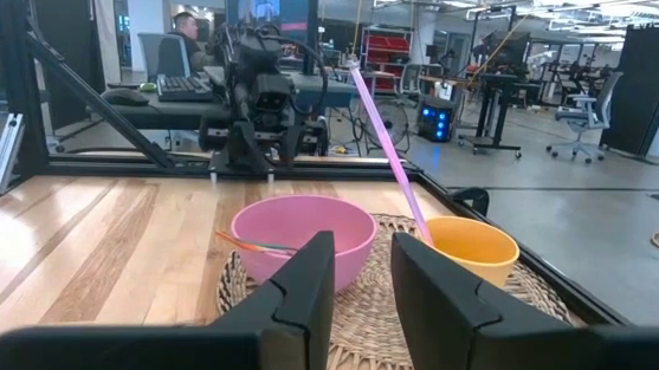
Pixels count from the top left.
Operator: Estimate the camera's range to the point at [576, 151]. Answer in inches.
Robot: Depth: 191.8 inches.
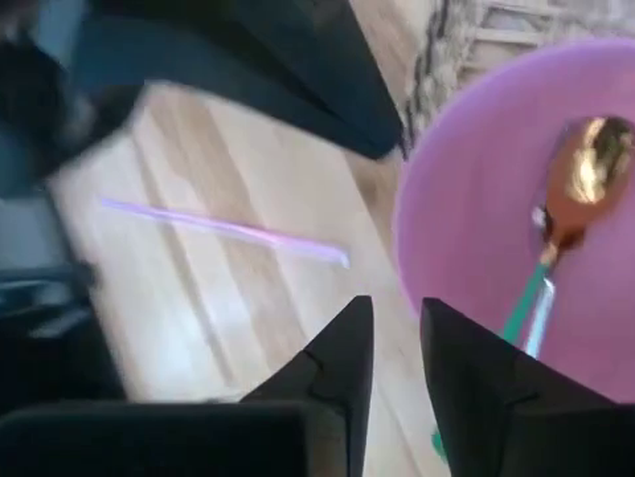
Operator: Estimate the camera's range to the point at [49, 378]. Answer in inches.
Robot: Depth: 19.0 inches.
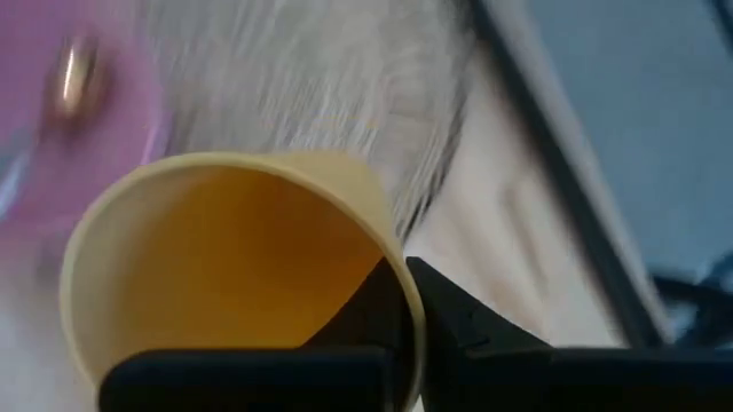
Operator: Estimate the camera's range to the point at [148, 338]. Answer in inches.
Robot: Depth: 4.2 inches.
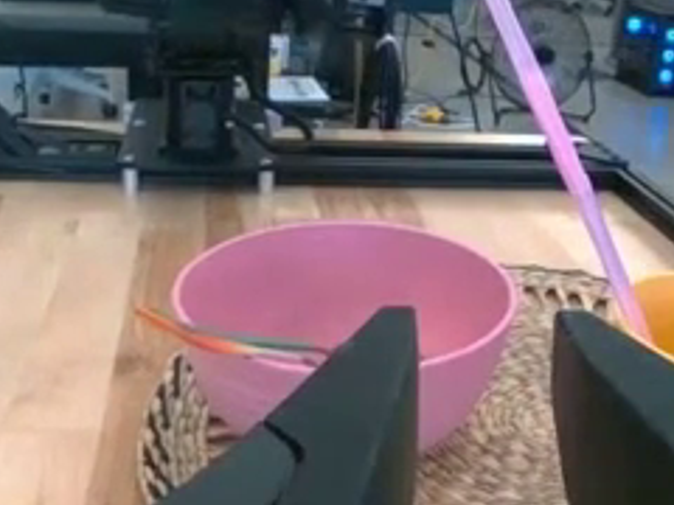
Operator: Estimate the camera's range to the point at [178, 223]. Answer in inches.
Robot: Depth: 27.1 inches.
